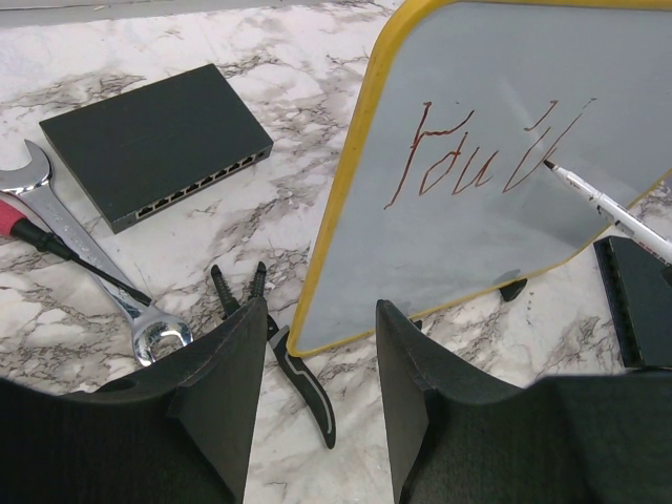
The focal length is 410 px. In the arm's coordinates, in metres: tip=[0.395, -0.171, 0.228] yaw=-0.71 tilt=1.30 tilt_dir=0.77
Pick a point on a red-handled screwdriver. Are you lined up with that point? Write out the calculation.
Red-handled screwdriver: pixel (42, 236)
Where the gripper would land if lowered vertically: (245, 379)
Gap right in the picture ≈ -0.159 m
Gap up in the picture ≈ 0.090 m
Picture right, in the arm's axes = (cos(yaw), sin(yaw)) = (cos(-0.71), sin(-0.71)) = (0.758, -0.652)
Picture up, in the arm's axes = (-sin(yaw), cos(yaw)) = (0.652, 0.758)
Move = gap right · picture right + gap up · picture up = -0.159 · (0.758, -0.652) + 0.090 · (0.652, 0.758) = (-0.062, 0.172) m
Goal = tip + move = (0.395, -0.171) + (-0.062, 0.172) = (0.333, 0.001) m
Length of the move = √((-0.062)² + 0.172²) = 0.183 m
Lined up (within 0.02 m)? 0.183 ≥ 0.02, so no
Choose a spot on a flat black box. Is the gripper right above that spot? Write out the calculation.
Flat black box: pixel (158, 142)
Where the gripper would land if lowered vertically: (245, 379)
Gap right in the picture ≈ -0.095 m
Gap up in the picture ≈ 0.185 m
Picture right, in the arm's axes = (cos(yaw), sin(yaw)) = (cos(-0.71), sin(-0.71)) = (0.758, -0.652)
Picture up, in the arm's axes = (-sin(yaw), cos(yaw)) = (0.652, 0.758)
Move = gap right · picture right + gap up · picture up = -0.095 · (0.758, -0.652) + 0.185 · (0.652, 0.758) = (0.049, 0.202) m
Goal = tip + move = (0.395, -0.171) + (0.049, 0.202) = (0.444, 0.031) m
Length of the move = √(0.049² + 0.202²) = 0.208 m
Lined up (within 0.02 m)? 0.208 ≥ 0.02, so no
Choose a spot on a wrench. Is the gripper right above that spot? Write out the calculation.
Wrench: pixel (95, 263)
Where the gripper would land if lowered vertically: (245, 379)
Gap right in the picture ≈ -0.123 m
Gap up in the picture ≈ 0.079 m
Picture right, in the arm's axes = (cos(yaw), sin(yaw)) = (cos(-0.71), sin(-0.71)) = (0.758, -0.652)
Picture up, in the arm's axes = (-sin(yaw), cos(yaw)) = (0.652, 0.758)
Move = gap right · picture right + gap up · picture up = -0.123 · (0.758, -0.652) + 0.079 · (0.652, 0.758) = (-0.042, 0.140) m
Goal = tip + move = (0.395, -0.171) + (-0.042, 0.140) = (0.353, -0.031) m
Length of the move = √((-0.042)² + 0.140²) = 0.146 m
Lined up (within 0.02 m)? 0.146 ≥ 0.02, so no
